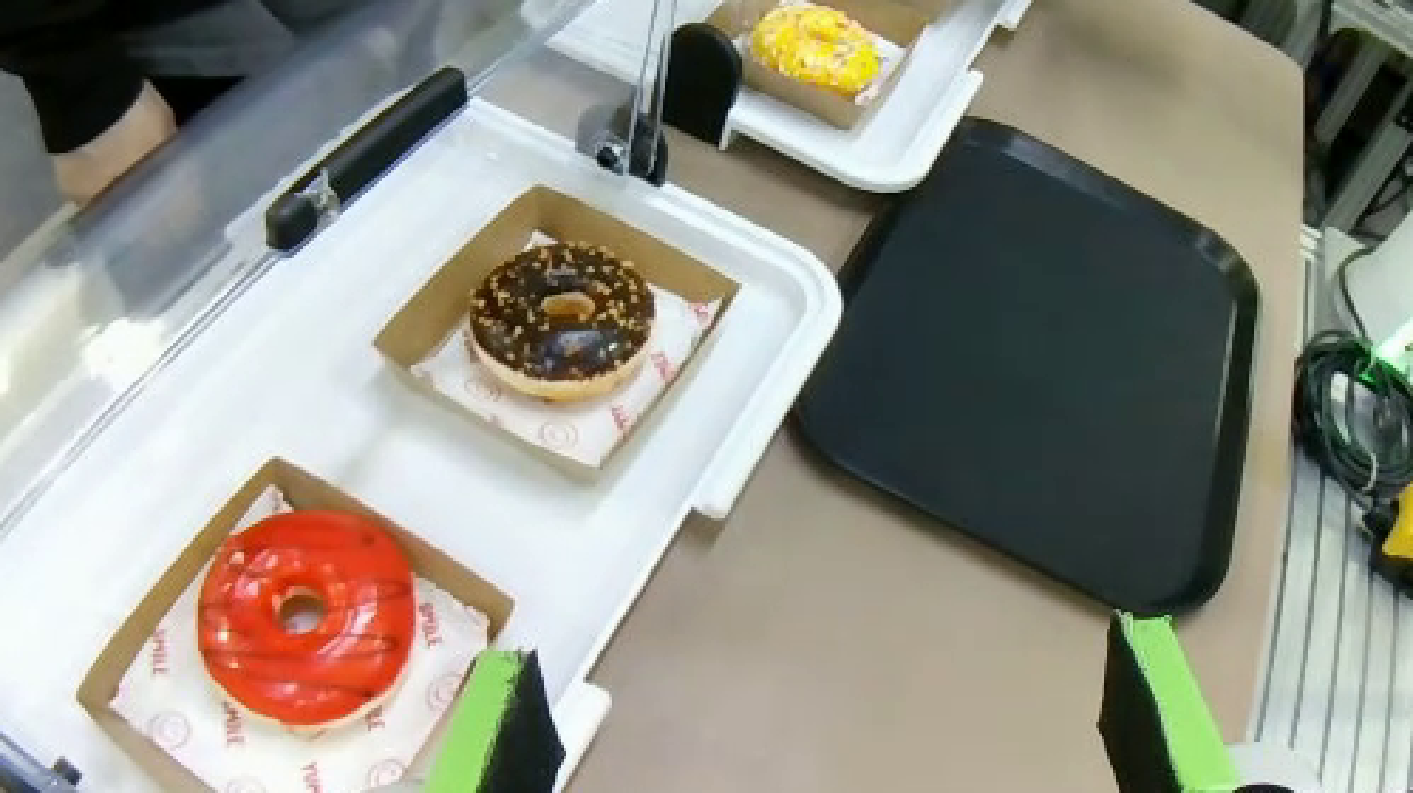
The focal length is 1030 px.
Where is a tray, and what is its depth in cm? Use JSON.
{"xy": [1037, 369], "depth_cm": 59.4}
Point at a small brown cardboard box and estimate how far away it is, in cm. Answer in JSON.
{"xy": [301, 488], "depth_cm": 41.6}
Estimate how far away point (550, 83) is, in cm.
67.0
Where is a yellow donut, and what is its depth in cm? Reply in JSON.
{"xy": [811, 43], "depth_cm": 69.6}
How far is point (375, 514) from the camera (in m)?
0.416
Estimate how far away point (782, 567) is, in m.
0.476
